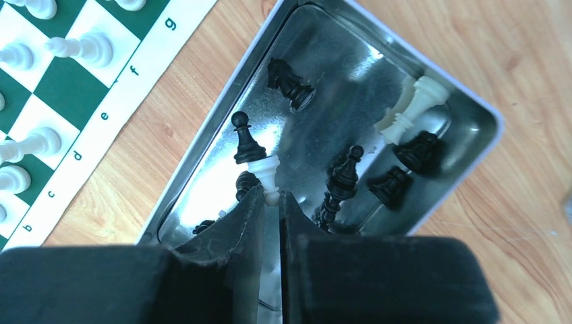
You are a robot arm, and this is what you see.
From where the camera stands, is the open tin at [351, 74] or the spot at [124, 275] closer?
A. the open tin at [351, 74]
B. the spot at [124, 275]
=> B
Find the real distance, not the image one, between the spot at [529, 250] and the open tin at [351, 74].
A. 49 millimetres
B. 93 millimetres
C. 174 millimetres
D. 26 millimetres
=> C
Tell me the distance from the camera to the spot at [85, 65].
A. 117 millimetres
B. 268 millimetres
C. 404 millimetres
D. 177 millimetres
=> D
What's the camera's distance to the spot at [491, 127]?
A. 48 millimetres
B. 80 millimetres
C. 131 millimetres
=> C
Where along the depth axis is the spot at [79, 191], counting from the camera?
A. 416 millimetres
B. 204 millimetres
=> B
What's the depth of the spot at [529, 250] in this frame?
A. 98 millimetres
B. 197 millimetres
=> B
